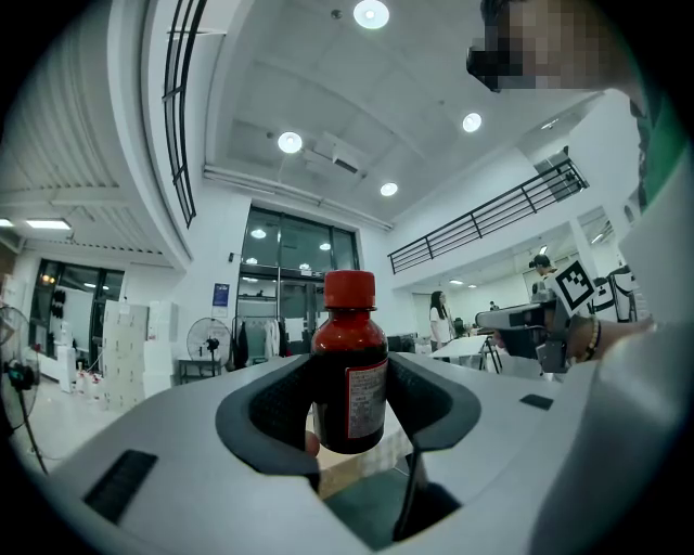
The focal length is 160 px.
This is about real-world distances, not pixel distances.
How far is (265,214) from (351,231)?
3.192 m

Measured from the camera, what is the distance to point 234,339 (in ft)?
8.994

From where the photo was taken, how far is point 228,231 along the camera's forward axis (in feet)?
10.971

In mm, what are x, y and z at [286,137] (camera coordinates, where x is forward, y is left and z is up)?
(2957, 1354, 3169)

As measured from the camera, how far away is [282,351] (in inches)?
120.06

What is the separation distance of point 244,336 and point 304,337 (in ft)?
5.040

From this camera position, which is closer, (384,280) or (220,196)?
(220,196)

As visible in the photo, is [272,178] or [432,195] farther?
[432,195]

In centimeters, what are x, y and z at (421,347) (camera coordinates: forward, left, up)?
(470.8, -239.5, -230.1)

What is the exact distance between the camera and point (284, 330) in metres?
3.428

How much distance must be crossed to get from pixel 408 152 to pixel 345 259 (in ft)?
13.959

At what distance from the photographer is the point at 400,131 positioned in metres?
3.704

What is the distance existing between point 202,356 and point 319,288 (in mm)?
3270

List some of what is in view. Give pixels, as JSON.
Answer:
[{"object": "small bottle", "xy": [350, 363]}]

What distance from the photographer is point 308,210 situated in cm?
492.4

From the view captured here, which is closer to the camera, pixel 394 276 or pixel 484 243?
pixel 484 243

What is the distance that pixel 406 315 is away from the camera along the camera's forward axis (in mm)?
6069

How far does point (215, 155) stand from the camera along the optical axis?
110.43 inches
